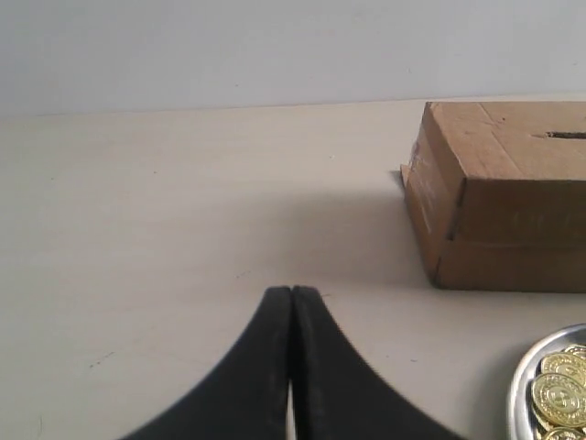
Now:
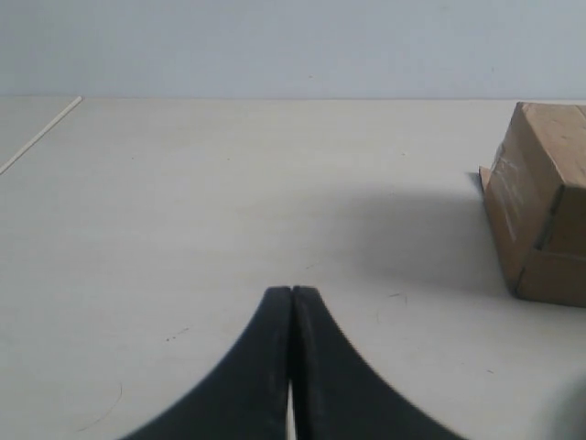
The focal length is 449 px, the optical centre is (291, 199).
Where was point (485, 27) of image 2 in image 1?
[399, 31]
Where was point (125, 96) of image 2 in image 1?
[43, 113]
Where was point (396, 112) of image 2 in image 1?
[322, 116]
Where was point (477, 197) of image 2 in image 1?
[399, 194]
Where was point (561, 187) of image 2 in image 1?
[464, 180]
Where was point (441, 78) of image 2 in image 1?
[363, 81]
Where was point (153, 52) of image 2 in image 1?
[69, 66]
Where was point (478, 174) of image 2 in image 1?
[399, 172]
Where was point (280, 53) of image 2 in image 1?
[204, 62]
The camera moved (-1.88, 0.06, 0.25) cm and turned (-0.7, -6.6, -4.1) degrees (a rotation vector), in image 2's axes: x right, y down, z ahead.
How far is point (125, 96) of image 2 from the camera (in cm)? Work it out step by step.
Match in image 1: (43, 113)
Lens distortion: small
Without the rotation = (43, 113) rotated by (0.7, 6.6, 4.1) degrees = (113, 97)
Shift in x = 113 - 125 = -12 px
Pixels from centre = 113 - 291 = -178 px
Depth = (focal length × move right - pixels from centre × move ahead) / shift = (449 × (-1.88) - (-178) × 0.25) / (-12) = (-844.12 - (-44.5)) / (-12) = -799.62 / (-12) = 66.6 cm
